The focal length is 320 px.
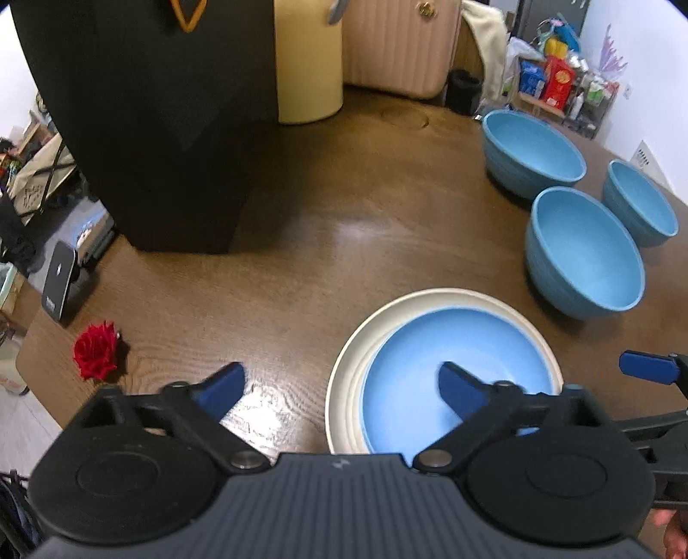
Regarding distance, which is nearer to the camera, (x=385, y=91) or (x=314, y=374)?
(x=314, y=374)

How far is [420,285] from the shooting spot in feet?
0.986

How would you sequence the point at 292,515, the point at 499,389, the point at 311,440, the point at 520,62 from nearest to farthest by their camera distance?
1. the point at 292,515
2. the point at 499,389
3. the point at 311,440
4. the point at 520,62

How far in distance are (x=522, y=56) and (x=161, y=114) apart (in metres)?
2.292

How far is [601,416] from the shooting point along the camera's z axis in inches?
2.71

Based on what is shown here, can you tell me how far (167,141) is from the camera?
0.637 ft

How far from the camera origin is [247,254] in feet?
1.045

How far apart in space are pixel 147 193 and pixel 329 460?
274 millimetres

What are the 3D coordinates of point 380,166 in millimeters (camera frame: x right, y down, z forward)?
(48, -154, 390)

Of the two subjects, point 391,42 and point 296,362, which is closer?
point 296,362

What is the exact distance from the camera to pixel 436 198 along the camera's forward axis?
1.187 ft

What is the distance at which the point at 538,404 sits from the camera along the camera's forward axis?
3.21 inches

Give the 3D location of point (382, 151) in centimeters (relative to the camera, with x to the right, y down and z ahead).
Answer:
(5.4, -18.3, 40.7)

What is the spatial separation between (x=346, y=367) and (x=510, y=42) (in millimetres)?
2356

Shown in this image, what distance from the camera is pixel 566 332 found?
27.2 cm

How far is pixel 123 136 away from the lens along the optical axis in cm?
18.5

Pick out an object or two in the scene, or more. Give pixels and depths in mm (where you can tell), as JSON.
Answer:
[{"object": "larger cream plate", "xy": [348, 374], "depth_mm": 239}, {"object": "blue plate", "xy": [430, 370]}, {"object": "red rose", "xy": [96, 351], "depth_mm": 226}, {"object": "tall black box", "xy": [142, 121], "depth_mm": 176}, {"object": "cream cylinder", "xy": [307, 60], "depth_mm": 361}]

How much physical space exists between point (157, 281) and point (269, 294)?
0.426 ft
